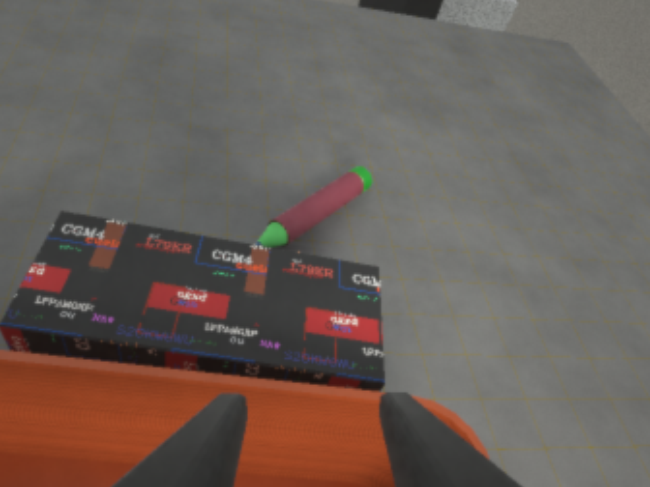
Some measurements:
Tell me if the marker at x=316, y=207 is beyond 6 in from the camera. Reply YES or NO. YES.
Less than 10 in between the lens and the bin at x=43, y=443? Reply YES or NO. YES.
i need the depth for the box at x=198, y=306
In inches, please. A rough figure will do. ~7 in.
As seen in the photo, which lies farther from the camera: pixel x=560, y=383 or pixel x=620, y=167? Pixel x=620, y=167.
